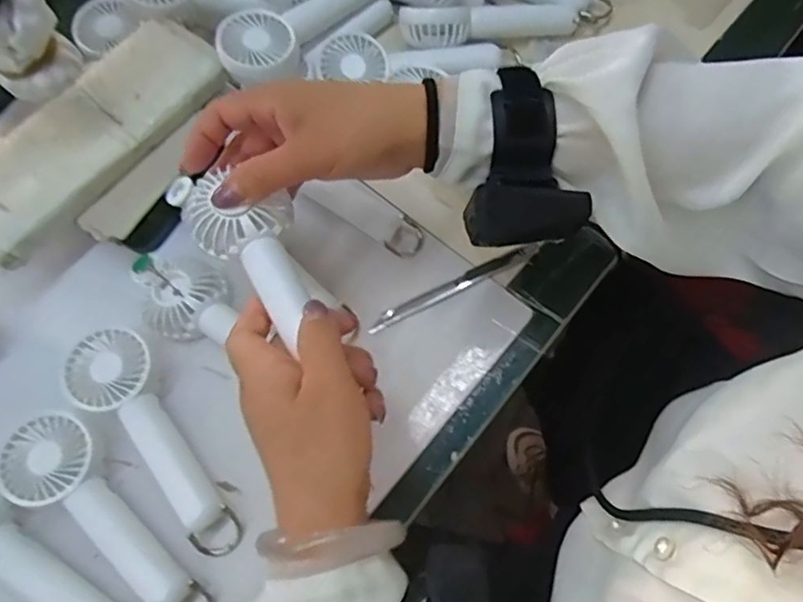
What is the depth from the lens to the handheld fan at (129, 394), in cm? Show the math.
Opposite edges: (93, 332), (209, 556)
True size across the view ≈ 16.3 cm
Size in the image = sqrt((209 - 93)^2 + (556 - 332)^2) = 252 px
Focal length ≈ 590 px
Distance = focal length * true size / size in the image = 590 * 16.3 / 252 = 38.2 cm
